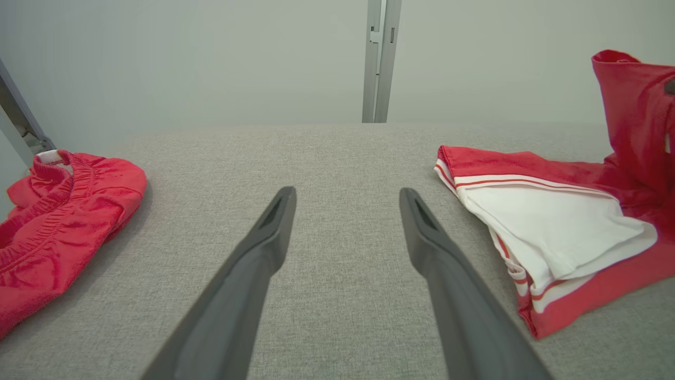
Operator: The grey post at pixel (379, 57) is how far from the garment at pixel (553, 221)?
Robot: 59.3 centimeters
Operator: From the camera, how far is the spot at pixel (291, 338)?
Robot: 17.3 centimeters
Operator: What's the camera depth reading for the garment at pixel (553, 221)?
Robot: 22.6 centimeters
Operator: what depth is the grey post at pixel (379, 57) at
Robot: 68.5 centimeters
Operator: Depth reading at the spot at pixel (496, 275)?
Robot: 20.5 centimeters
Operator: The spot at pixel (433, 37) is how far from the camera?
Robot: 66.3 centimeters
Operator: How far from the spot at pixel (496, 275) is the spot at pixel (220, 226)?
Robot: 24.8 centimeters
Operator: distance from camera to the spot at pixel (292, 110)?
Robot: 75.2 centimeters
